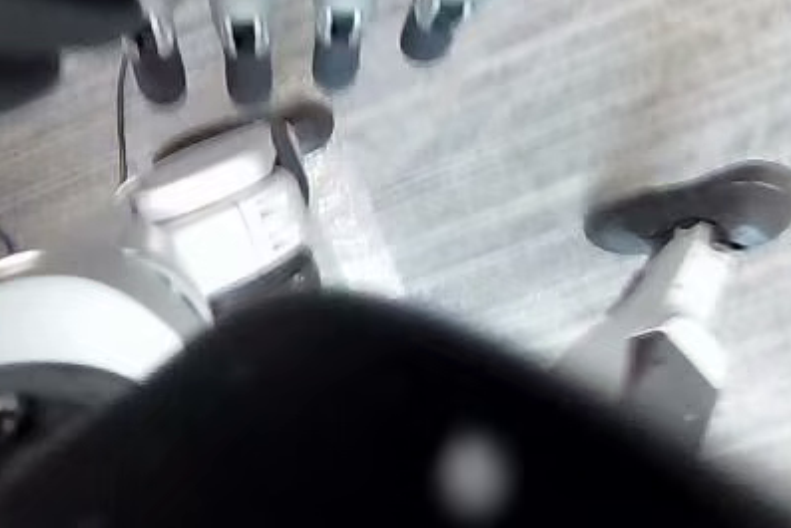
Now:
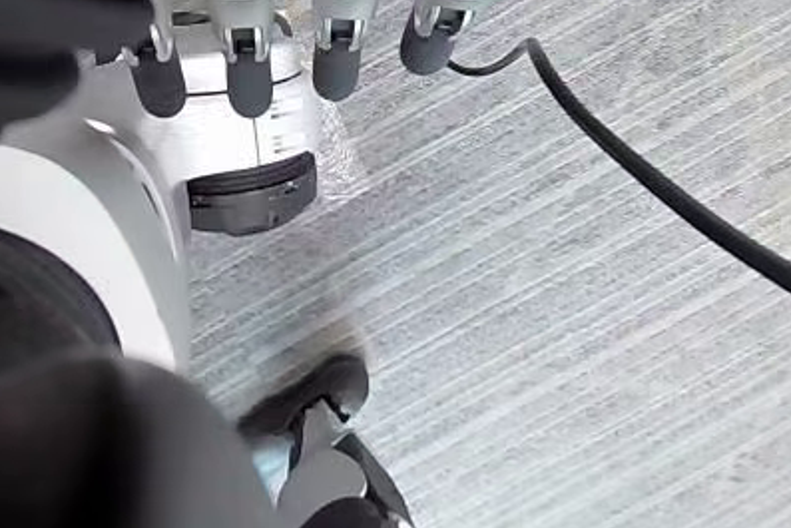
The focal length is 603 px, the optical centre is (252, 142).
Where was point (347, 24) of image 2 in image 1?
on the gripper
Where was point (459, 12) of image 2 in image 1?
on the gripper
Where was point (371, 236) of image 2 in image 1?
hidden
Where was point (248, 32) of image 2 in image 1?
on the gripper
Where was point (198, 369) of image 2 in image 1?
hidden
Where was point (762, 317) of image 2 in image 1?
out of view
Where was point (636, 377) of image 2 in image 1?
hidden
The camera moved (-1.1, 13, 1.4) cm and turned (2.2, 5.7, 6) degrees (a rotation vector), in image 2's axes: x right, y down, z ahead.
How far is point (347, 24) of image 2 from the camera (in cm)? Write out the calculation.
Same point in image 1: it moves with the camera, so can't triangulate
Depth by eye ≈ 16.7 cm
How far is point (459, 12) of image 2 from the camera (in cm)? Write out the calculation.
Same point in image 1: it moves with the camera, so can't triangulate
Depth by eye ≈ 14.2 cm
